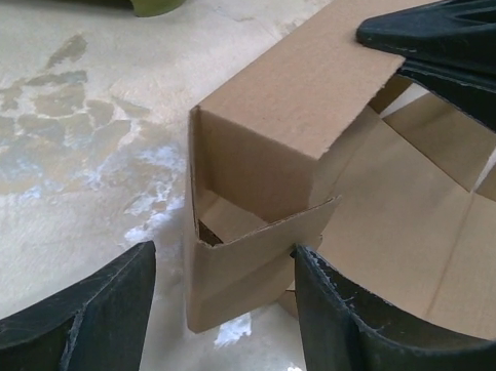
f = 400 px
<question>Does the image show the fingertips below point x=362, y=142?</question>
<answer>Yes</answer>
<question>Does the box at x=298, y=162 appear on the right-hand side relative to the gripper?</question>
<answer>Yes</answer>
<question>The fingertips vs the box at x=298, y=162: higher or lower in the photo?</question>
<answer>Lower</answer>
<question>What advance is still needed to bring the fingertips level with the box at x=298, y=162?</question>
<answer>1.0 centimeters</answer>
